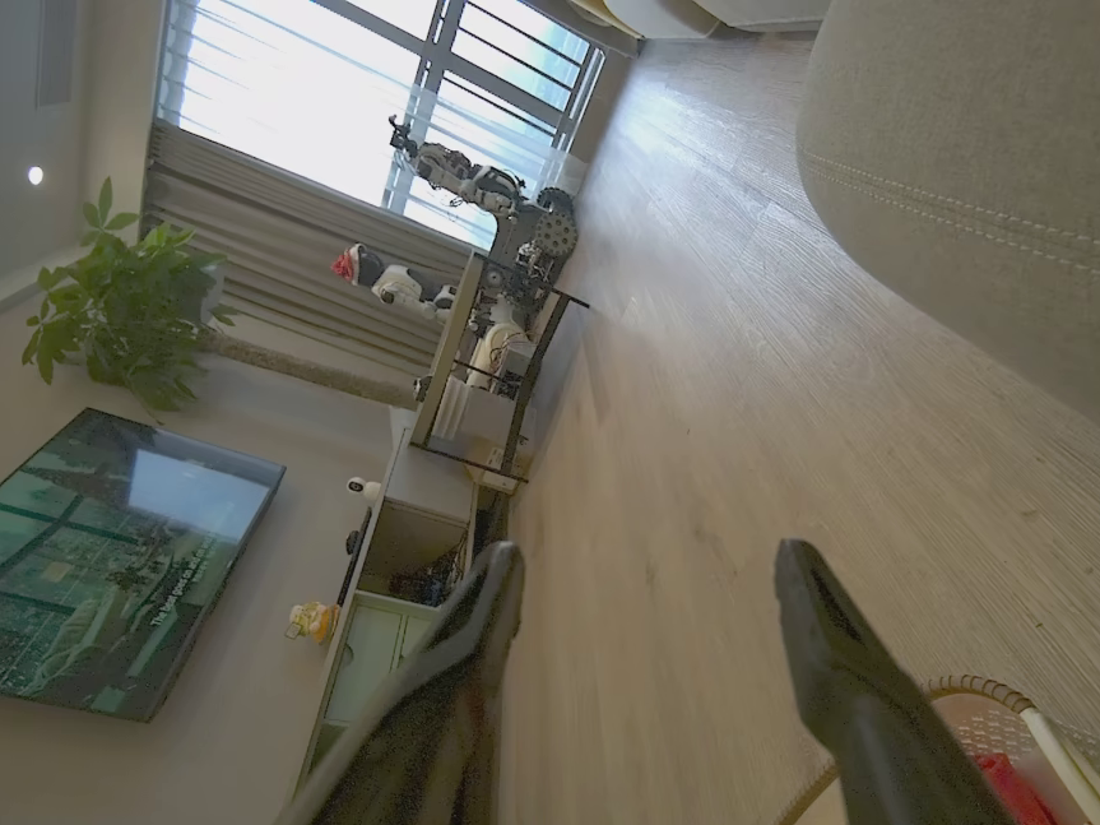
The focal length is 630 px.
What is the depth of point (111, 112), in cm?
326.0
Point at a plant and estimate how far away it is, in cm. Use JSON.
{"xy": [129, 300], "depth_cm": 308.1}
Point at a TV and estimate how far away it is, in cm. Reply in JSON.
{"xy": [57, 562], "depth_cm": 216.6}
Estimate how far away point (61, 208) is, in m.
3.280
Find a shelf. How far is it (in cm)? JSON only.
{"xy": [486, 384], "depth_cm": 282.8}
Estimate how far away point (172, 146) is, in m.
3.337
